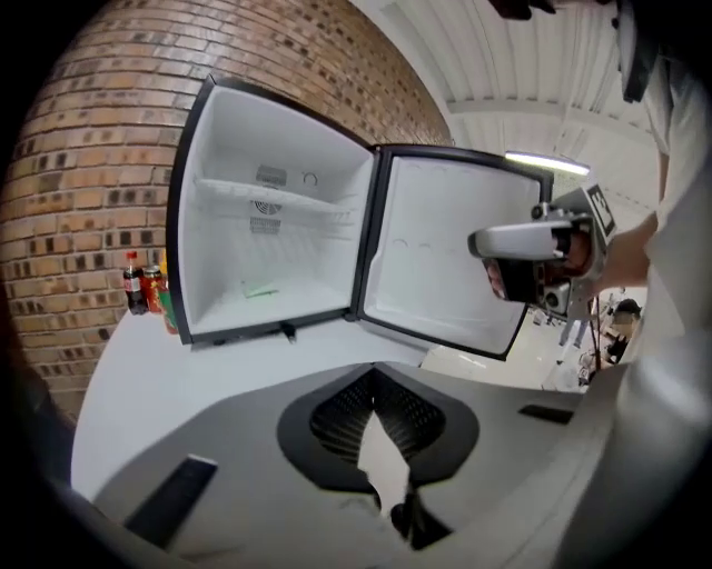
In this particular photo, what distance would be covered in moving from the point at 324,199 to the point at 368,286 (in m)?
0.327

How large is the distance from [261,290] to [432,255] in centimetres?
42.7

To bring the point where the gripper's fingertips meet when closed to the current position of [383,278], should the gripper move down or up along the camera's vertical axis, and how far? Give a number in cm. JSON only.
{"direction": "up", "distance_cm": 6.0}

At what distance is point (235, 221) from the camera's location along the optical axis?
368mm

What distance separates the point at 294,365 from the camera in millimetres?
288

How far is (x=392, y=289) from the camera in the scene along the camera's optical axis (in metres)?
0.387

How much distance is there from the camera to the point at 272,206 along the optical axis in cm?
42.0

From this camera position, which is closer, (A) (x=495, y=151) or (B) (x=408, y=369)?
(B) (x=408, y=369)

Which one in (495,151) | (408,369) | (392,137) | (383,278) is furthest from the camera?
(495,151)

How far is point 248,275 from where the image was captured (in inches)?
17.00

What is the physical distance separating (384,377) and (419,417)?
31 mm

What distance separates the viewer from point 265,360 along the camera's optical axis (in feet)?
0.898

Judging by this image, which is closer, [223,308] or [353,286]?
[223,308]

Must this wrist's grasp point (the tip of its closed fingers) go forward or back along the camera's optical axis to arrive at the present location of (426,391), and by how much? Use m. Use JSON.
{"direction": "back", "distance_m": 0.043}

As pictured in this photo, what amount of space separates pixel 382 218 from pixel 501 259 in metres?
0.282

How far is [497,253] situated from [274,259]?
52.6cm

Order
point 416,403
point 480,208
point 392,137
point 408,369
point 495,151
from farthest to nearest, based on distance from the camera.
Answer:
1. point 495,151
2. point 392,137
3. point 480,208
4. point 408,369
5. point 416,403

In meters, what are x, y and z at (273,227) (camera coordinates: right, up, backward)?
(-0.263, 0.158, -0.445)

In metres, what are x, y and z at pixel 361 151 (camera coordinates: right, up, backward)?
(-0.005, 0.316, -0.349)

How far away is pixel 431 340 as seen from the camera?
13.64 inches

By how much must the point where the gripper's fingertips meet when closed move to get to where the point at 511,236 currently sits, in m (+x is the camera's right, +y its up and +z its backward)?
(0.119, 0.092, -0.004)

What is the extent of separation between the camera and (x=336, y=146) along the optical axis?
329 millimetres

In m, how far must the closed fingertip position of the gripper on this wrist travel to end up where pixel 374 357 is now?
0.270

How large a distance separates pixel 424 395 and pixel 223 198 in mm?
529

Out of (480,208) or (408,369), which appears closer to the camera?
(408,369)

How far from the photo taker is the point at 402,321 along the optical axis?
378 millimetres

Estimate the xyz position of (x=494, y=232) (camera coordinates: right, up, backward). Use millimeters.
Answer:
(115, 43, -123)
